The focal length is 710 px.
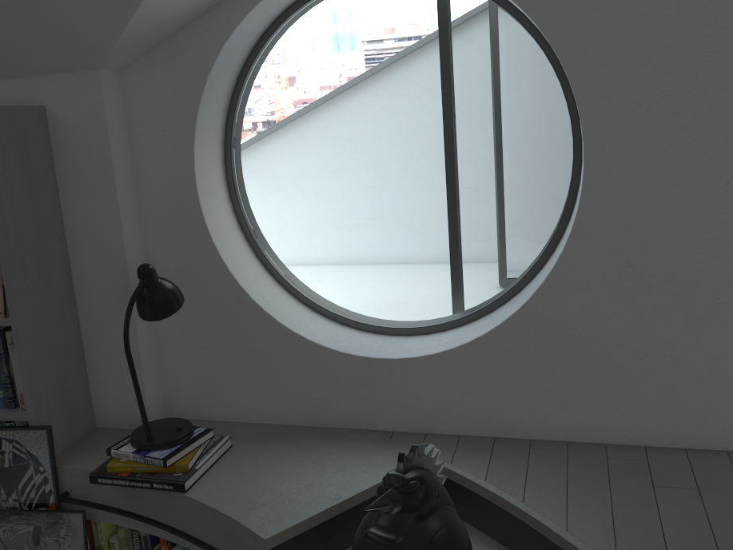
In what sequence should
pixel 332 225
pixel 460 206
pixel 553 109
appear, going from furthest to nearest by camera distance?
1. pixel 553 109
2. pixel 460 206
3. pixel 332 225

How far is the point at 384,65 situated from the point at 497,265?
19256 mm

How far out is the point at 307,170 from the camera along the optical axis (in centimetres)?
2308

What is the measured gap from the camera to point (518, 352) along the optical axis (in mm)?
2601

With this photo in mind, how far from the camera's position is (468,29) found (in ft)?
124

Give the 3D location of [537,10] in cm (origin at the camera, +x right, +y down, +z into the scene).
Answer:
(56, -86, 232)

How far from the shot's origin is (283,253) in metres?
23.3

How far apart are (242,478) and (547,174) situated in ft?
156

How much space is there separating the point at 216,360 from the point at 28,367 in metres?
0.72

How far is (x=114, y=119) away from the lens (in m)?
2.74

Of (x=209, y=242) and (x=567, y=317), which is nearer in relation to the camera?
(x=567, y=317)

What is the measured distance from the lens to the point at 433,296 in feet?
72.0

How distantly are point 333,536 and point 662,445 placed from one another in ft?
3.93

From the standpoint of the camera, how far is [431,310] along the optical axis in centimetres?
2160

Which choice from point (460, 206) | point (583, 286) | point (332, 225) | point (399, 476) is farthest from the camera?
point (460, 206)

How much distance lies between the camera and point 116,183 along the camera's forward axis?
2.75 meters

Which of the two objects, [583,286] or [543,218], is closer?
[583,286]

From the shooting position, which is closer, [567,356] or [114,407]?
[567,356]

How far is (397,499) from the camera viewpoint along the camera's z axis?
175 cm

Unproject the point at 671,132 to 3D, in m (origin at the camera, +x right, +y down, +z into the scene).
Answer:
(0.98, -0.46, 2.30)

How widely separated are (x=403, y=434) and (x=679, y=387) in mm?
1008

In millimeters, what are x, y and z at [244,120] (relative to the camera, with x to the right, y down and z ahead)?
(-5771, -7344, 33407)

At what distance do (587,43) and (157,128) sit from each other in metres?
1.63
